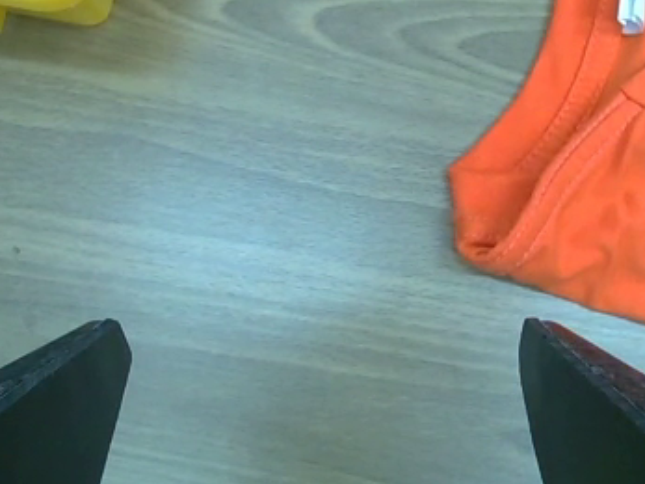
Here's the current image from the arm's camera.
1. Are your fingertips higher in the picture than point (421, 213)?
no
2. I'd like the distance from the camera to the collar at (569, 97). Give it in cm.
27.6 cm
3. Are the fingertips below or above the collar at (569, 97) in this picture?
below
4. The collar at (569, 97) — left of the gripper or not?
no
